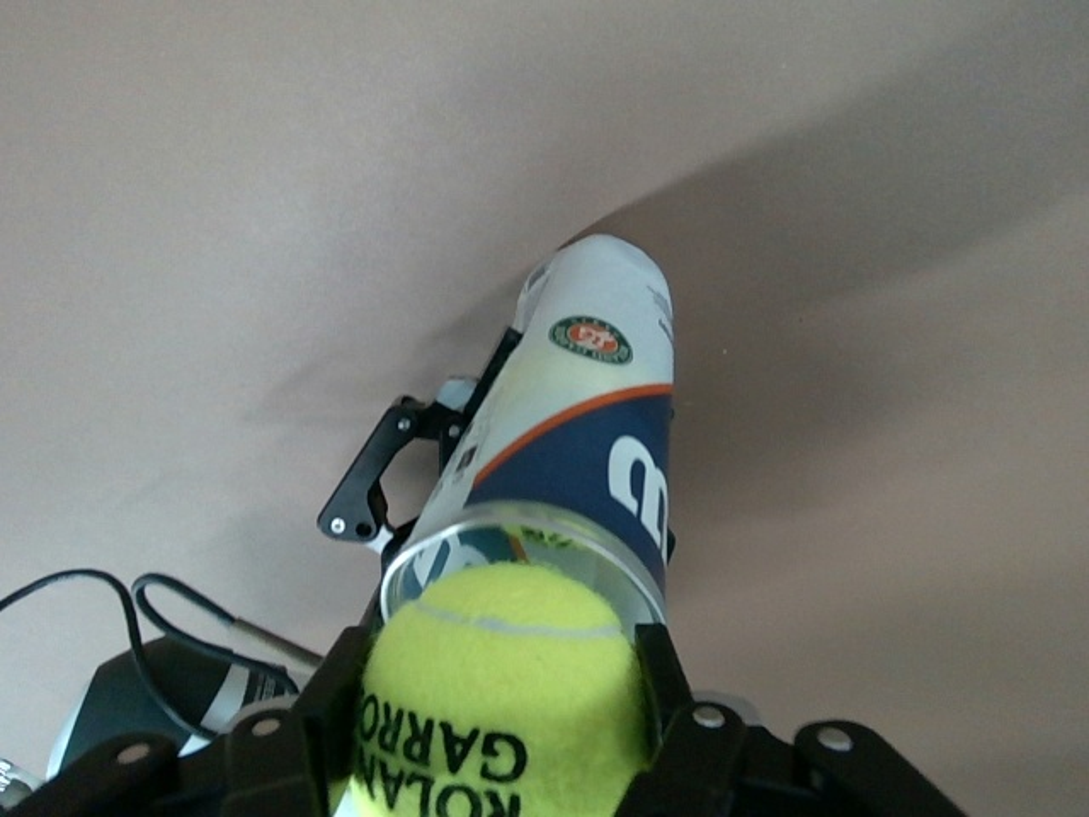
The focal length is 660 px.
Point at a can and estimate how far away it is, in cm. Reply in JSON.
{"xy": [553, 475], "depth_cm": 16.4}
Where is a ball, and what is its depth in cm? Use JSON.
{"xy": [501, 702], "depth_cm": 11.2}
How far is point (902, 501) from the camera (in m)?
0.38
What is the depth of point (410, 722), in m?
0.11
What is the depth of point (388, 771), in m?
0.11
